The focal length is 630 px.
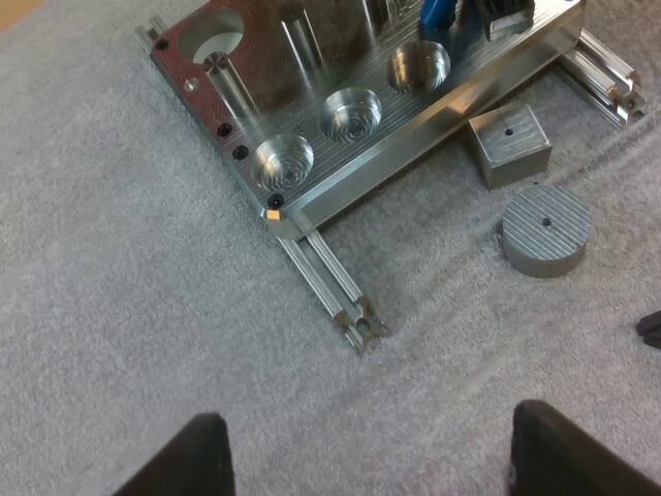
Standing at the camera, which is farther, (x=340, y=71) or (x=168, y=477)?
(x=340, y=71)

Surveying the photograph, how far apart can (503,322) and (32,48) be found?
47.5 centimetres

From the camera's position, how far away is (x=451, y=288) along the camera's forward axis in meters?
0.40

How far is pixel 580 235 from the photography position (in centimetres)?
36.4

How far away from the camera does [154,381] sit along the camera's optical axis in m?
0.42

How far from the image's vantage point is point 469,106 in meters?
0.40

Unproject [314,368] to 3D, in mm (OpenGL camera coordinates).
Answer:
(-18, -69, -396)

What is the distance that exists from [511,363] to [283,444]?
14.5 centimetres

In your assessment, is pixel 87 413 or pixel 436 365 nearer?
pixel 436 365

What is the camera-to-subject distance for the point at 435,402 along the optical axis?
373mm

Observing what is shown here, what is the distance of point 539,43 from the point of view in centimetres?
39.7

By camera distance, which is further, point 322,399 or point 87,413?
point 87,413

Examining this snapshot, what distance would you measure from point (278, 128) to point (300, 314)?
12.1 centimetres

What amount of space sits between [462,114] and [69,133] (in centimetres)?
31.9

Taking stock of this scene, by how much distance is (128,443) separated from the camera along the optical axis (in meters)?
0.40

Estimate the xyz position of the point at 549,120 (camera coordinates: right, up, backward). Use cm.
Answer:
(13.9, 9.4, -42.8)

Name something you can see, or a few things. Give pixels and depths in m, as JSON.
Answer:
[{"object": "round disc", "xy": [546, 230], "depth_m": 0.369}, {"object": "white mat", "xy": [125, 311], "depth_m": 0.442}, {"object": "square block", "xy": [508, 145], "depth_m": 0.395}]

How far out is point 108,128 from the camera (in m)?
0.51
